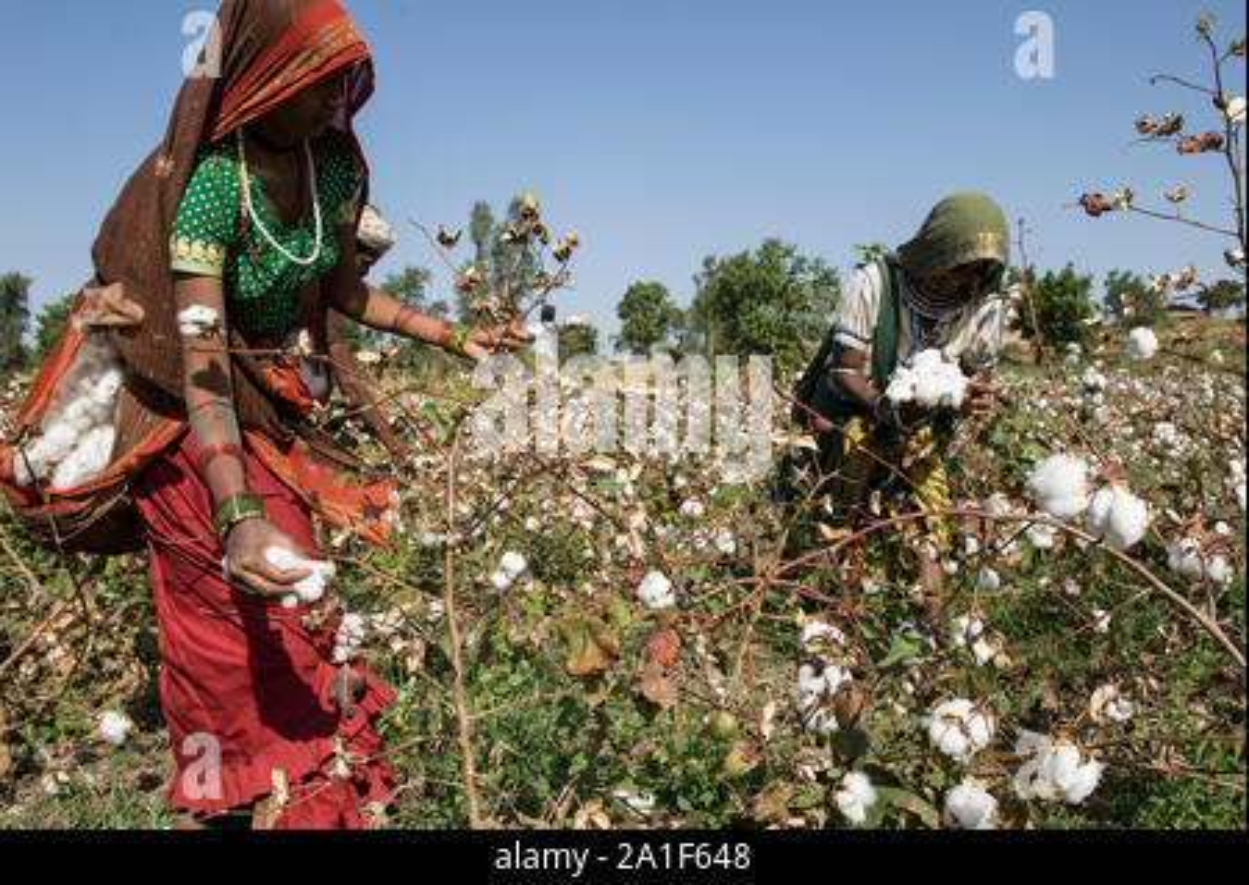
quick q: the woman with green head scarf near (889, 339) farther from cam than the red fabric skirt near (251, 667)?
yep
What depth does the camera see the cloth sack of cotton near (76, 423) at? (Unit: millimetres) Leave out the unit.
1837
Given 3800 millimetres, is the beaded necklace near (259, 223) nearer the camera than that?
yep
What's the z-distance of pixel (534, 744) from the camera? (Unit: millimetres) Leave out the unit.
2119
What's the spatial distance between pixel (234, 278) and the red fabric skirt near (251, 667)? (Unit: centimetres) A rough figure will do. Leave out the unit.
68
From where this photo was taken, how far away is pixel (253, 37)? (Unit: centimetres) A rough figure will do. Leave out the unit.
164
